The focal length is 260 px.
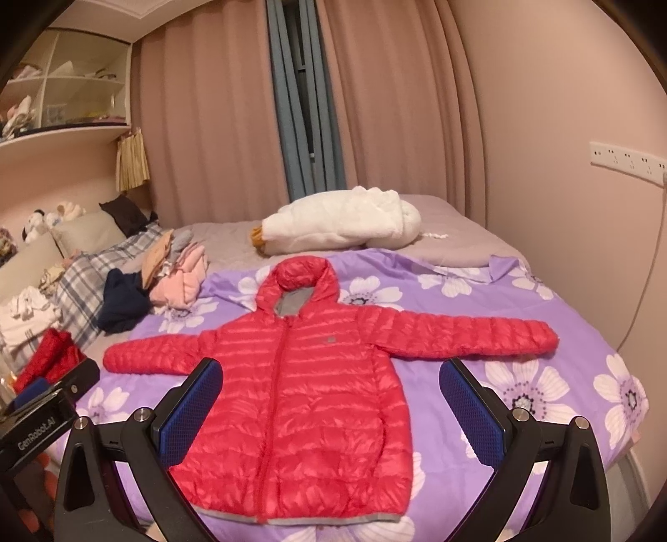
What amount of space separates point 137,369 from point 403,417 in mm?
613

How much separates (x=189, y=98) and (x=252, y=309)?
1.550 metres

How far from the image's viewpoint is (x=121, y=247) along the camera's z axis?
1017 millimetres

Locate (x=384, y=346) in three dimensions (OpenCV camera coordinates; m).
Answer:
(0.102, 0.115, 0.470)

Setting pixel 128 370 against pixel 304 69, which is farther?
pixel 304 69

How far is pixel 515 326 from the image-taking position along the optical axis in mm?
404

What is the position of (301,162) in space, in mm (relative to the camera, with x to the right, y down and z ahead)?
(-178, -726, 1380)

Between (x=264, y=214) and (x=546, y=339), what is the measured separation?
1.565m

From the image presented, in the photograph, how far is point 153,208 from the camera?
1457 millimetres

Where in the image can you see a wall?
(584, 209)

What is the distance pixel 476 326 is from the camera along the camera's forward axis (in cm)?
45.0

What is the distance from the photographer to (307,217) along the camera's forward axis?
842 millimetres

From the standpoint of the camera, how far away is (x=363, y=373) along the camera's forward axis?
0.429m

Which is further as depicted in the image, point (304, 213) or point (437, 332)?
point (304, 213)

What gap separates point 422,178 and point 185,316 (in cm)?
144.5

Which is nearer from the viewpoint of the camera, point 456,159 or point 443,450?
point 443,450

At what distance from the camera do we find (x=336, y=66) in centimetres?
107.8

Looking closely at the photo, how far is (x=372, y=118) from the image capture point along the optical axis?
4.089ft
